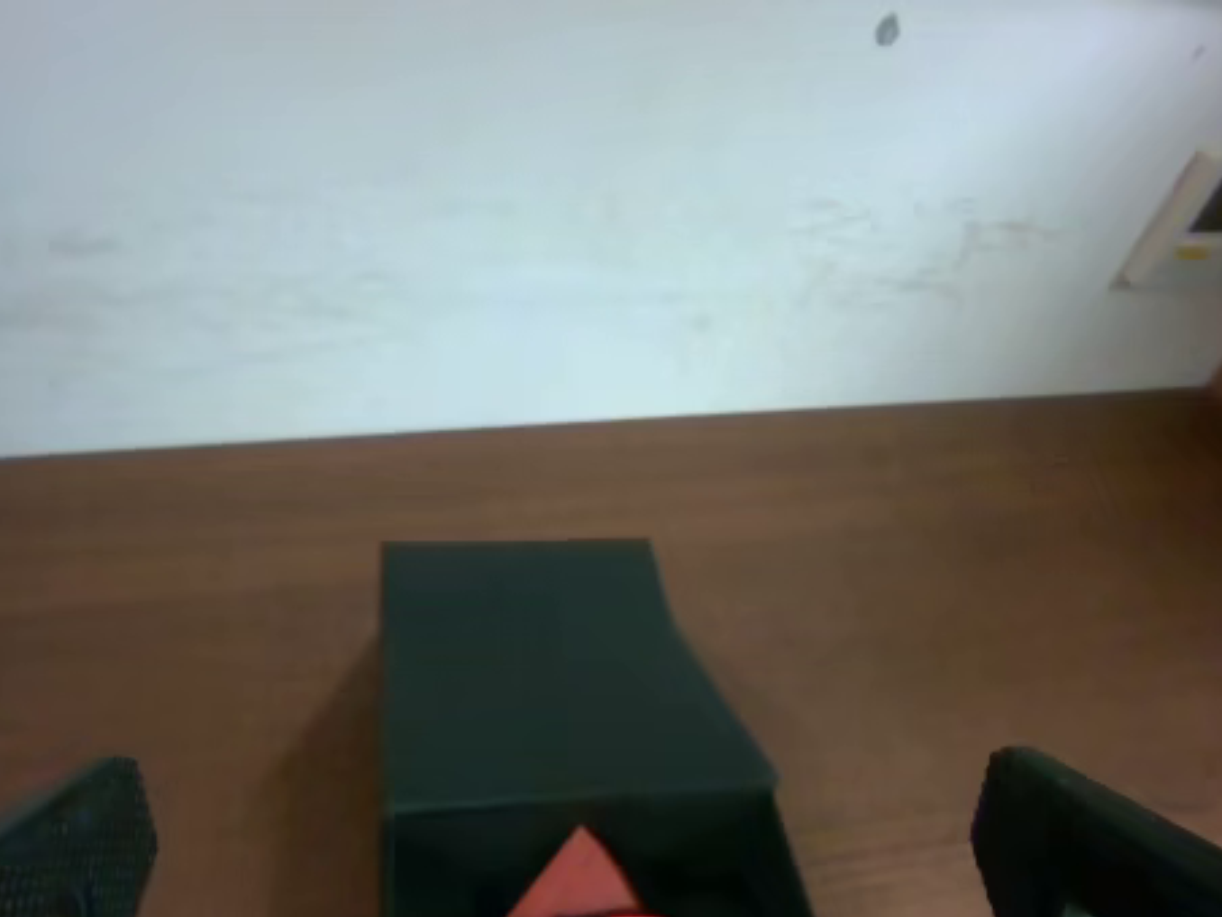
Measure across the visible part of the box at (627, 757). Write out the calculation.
True span ≈ 19.8 cm
Endpoints: (385, 757), (763, 757)
Span in pixels = 763 - 385 = 378 px
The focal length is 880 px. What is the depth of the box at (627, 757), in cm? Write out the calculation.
Distance = focal length · true span / span in pixels = 880 · 19.8 / 378 = 46.1 cm
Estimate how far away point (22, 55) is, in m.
0.482
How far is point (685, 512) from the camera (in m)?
0.700
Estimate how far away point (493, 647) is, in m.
0.561
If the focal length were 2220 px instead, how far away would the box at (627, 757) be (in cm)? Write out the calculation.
Distance = focal length · true span / span in pixels = 2220 · 19.8 / 378 = 116.3 cm
